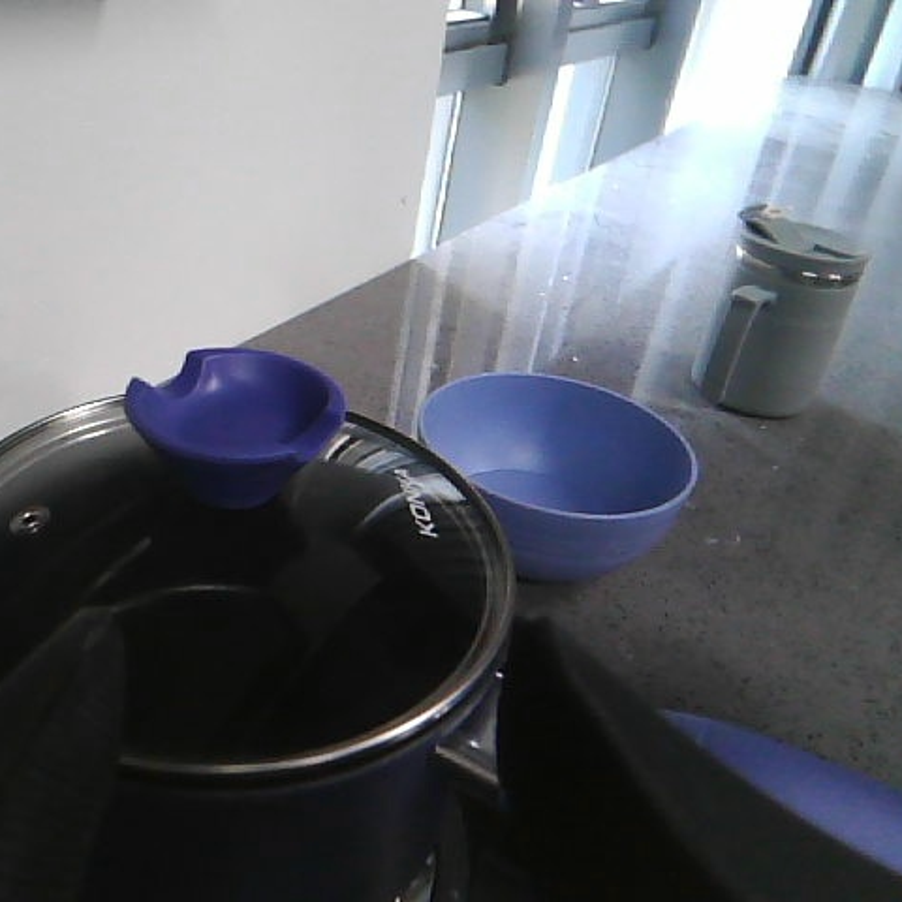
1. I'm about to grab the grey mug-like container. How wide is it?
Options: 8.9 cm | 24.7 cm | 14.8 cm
8.9 cm
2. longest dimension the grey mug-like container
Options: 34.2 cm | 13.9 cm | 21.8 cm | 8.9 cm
13.9 cm
